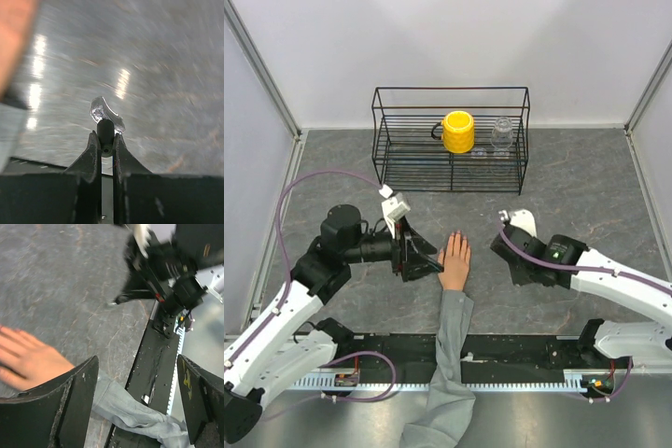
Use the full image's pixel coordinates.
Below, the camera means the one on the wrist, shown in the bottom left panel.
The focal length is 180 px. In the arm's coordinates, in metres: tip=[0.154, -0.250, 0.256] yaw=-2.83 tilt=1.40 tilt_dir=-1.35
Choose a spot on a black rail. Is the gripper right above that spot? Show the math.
Black rail: at (155, 359)
Where the gripper would land: (74, 402)
Offset right in the picture ≈ 0.188 m
Offset up in the picture ≈ 0.123 m
Picture right, in the arm's axes = (cos(yaw), sin(yaw)) = (cos(-2.83), sin(-2.83)) = (-0.952, -0.307)
Picture up, in the arm's axes = (-sin(yaw), cos(yaw)) = (0.307, -0.952)
Move = offset right × picture right + offset up × picture up = 0.188 × (-0.952, -0.307) + 0.123 × (0.307, -0.952) = (-0.141, -0.175) m
Target = tip + move = (0.154, -0.250) + (-0.141, -0.175) = (0.013, -0.425) m
Distance to move = √((-0.141)² + (-0.175)²) = 0.225 m
Lined up (within 0.02 m)? 0.225 ≥ 0.02, so no
